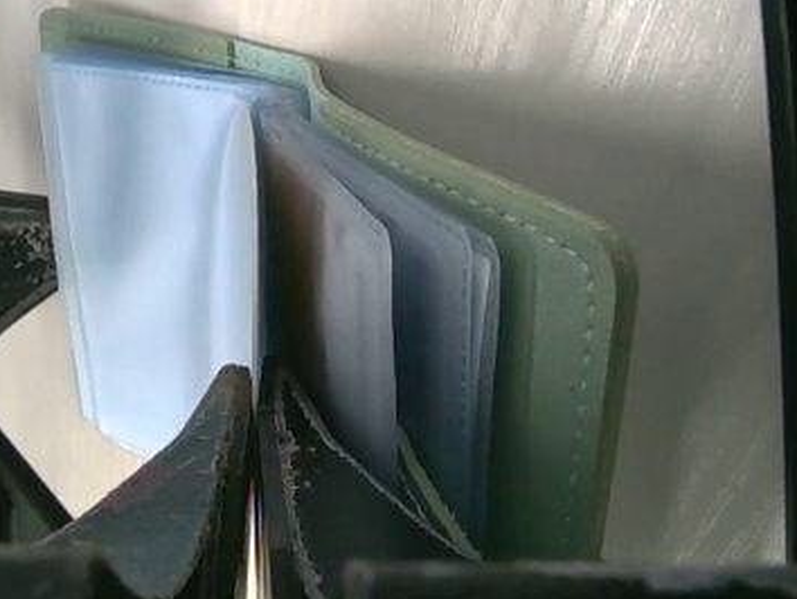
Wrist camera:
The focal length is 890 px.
1. Q: lateral offset of the card holder at (563, 284) from the end effector's fingertips.
1) 40mm right 2) 40mm left
1)
2. distance from camera to the card holder at (563, 284)?
1) 474mm 2) 112mm 3) 231mm
2)
